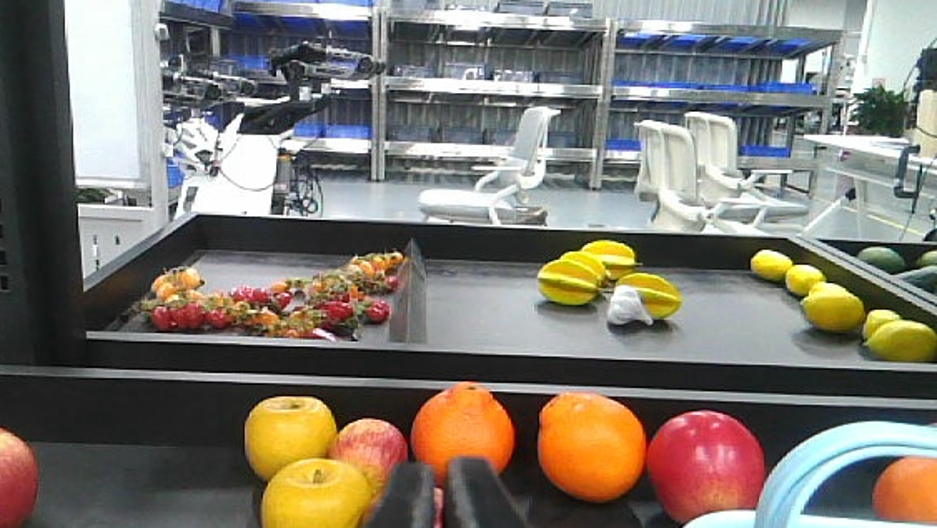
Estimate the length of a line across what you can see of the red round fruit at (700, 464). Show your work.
Real span ≈ 9.1 cm
Endpoints: (650, 474), (763, 452)
Span in the image = √((763 − 650)² + (474 − 452)²) = 115 px
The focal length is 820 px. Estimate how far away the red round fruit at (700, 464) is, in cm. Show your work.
Depth = focal length × real span ÷ span in the image = 820 × 9.1 ÷ 115 = 64.9 cm
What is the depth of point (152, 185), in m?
1.396
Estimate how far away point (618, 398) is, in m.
0.782
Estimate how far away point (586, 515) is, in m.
0.704
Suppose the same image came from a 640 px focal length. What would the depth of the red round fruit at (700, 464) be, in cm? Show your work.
Depth = focal length × real span ÷ span in the image = 640 × 9.1 ÷ 115 = 50.6 cm
